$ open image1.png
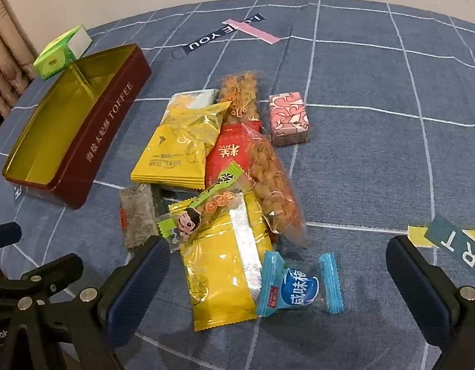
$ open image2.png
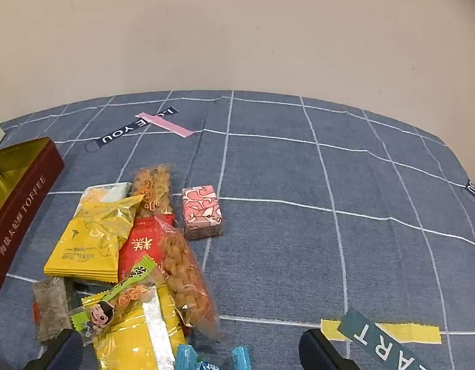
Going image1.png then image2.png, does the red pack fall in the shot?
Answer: yes
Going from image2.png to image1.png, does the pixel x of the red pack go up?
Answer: yes
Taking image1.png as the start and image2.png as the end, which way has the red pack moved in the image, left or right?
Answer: left
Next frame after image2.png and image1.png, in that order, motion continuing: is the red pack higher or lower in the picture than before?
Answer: higher
